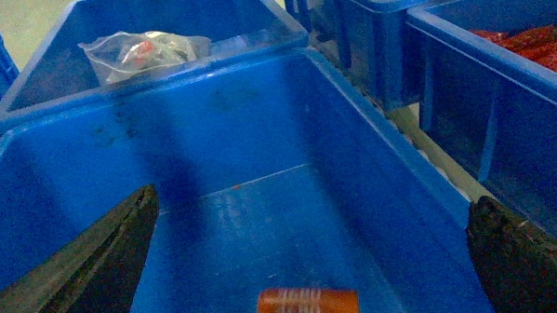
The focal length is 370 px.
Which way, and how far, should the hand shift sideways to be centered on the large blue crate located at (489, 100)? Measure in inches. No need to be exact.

right 8in

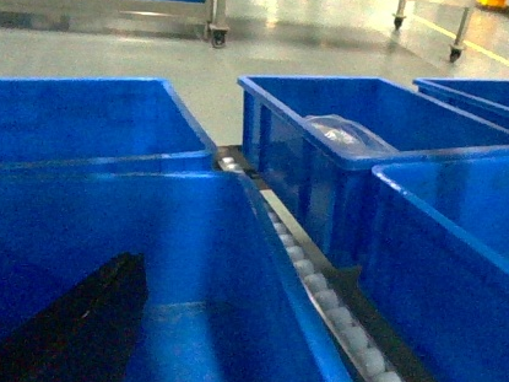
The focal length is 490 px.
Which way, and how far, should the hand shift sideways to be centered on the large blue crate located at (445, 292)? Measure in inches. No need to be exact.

right 5in

